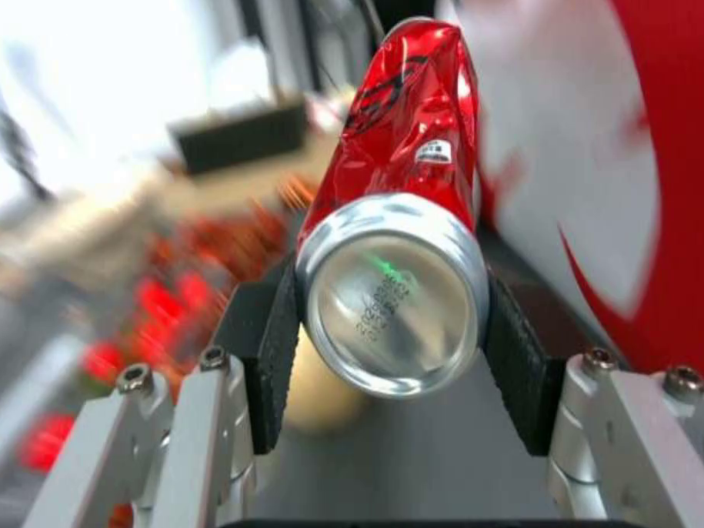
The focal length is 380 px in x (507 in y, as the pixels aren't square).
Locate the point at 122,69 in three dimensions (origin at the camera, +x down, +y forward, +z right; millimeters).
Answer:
(-298, 756, -468)

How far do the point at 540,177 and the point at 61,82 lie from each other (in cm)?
94.2

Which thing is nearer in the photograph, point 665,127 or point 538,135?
point 665,127

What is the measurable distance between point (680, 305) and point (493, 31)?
187 millimetres

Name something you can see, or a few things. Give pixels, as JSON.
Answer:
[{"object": "red can", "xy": [405, 179]}]

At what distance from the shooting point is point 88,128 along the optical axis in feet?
2.677

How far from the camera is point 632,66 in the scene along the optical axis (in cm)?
17.9

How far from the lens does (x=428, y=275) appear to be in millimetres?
107

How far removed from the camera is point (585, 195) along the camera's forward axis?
0.233 metres

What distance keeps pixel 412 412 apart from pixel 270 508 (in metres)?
0.111

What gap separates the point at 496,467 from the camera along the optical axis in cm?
23.2

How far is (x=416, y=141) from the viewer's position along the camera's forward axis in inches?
5.24

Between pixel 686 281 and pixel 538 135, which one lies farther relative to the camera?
pixel 538 135

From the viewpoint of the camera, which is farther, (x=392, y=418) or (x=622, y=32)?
(x=392, y=418)

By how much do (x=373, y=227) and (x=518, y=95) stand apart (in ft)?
0.753

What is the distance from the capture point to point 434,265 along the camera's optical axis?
0.105m

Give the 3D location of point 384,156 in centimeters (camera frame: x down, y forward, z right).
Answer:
(-2.9, 13.4, 1.2)

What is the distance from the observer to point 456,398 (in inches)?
10.87
